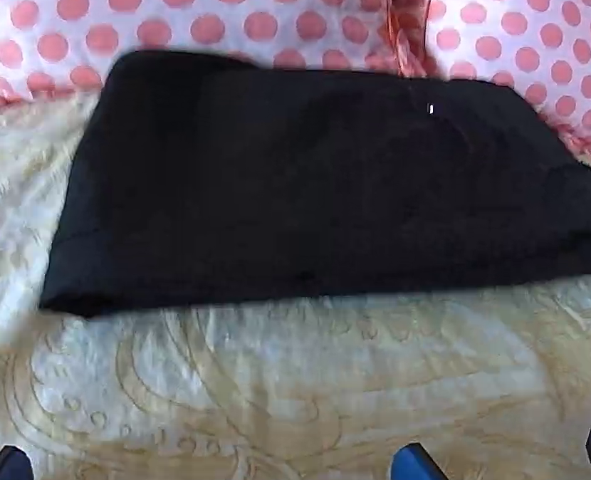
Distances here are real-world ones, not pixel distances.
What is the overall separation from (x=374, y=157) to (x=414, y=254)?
3.11 inches

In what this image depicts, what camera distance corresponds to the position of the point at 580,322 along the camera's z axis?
0.191 metres

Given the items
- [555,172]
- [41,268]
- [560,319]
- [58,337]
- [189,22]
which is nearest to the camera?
[58,337]

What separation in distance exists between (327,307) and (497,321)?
7.9 cm

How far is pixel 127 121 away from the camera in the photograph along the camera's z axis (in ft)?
0.704

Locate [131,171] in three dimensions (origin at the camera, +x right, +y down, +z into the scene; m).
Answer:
(-0.071, -0.033, 0.185)

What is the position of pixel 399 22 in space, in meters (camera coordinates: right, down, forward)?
(0.125, -0.248, 0.443)

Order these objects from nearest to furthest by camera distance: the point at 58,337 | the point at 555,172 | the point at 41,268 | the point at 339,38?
the point at 58,337 → the point at 41,268 → the point at 555,172 → the point at 339,38

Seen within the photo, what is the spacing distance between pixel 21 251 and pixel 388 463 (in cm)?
17.6

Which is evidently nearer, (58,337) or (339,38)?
(58,337)

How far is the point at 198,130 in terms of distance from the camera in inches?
9.14

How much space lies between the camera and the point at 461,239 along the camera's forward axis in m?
0.174

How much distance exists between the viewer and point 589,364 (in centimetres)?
16.7

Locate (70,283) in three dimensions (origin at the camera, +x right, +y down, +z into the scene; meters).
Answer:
(-0.078, 0.013, 0.138)

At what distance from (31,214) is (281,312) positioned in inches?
5.44

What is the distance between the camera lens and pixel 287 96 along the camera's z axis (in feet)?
0.901

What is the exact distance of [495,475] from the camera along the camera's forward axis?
4.71 inches

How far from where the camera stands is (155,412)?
0.123 m

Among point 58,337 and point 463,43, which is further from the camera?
point 463,43

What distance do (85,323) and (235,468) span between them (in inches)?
3.10

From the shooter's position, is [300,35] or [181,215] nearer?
[181,215]

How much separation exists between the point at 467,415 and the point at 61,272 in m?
0.154

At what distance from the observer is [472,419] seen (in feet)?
0.451
